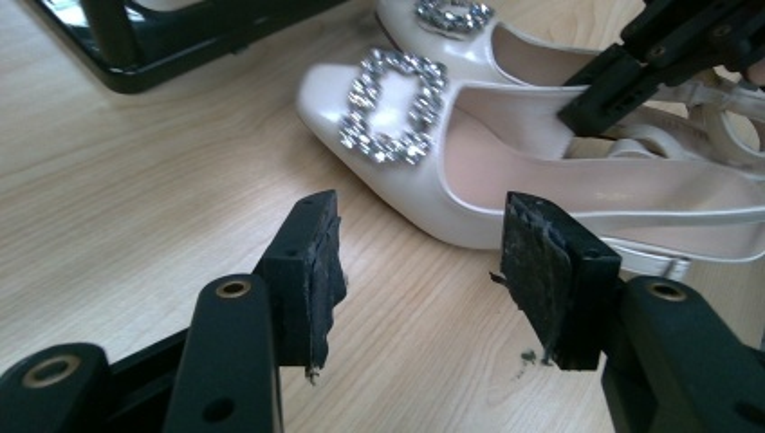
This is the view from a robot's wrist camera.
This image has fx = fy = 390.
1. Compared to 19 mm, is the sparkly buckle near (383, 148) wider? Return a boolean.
true
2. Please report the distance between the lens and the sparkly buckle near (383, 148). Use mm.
181 mm
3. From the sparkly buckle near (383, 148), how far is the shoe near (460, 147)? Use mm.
53 mm
